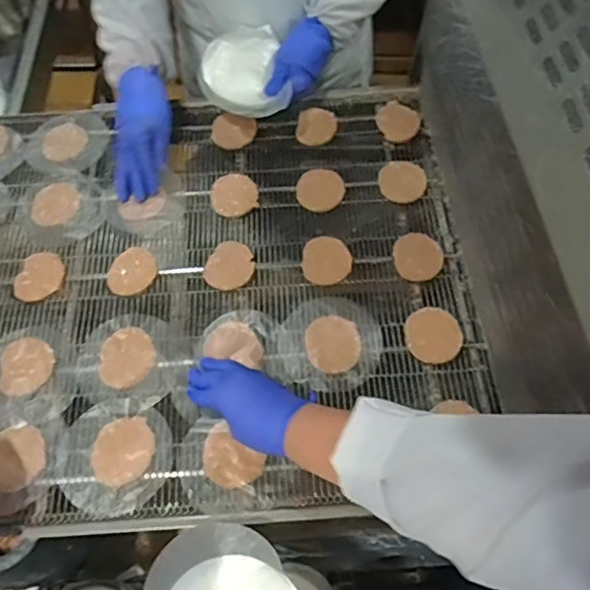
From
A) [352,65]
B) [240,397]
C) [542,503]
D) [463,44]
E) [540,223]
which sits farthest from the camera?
[352,65]

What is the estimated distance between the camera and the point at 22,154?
2.716 ft

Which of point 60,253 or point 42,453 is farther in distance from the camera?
point 60,253

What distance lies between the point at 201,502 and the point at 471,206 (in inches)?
17.25

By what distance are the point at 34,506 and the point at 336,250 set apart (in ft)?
1.500

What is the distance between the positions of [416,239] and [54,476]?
51.4 centimetres

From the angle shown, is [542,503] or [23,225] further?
[23,225]

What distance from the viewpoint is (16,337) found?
67.3 cm

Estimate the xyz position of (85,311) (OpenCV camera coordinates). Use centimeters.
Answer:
(-26.2, 2.1, 69.9)

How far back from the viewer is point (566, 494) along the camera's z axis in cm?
28.3

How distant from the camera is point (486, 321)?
1.953 feet

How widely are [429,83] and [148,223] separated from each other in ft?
1.405

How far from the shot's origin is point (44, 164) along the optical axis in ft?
2.685

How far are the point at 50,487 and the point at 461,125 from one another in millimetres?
616

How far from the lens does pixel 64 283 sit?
28.46 inches

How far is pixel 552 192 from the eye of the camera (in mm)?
488

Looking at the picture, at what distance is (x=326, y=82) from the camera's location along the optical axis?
0.986 meters

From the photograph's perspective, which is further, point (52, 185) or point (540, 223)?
point (52, 185)

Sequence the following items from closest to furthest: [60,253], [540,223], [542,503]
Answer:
[542,503], [540,223], [60,253]

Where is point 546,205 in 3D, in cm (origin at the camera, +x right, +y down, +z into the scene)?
(22.1, -7.9, 49.0)

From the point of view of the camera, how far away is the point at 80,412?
0.632m

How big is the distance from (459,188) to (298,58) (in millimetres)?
314

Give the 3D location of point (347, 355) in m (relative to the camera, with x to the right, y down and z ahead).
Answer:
(0.062, 0.071, 0.654)
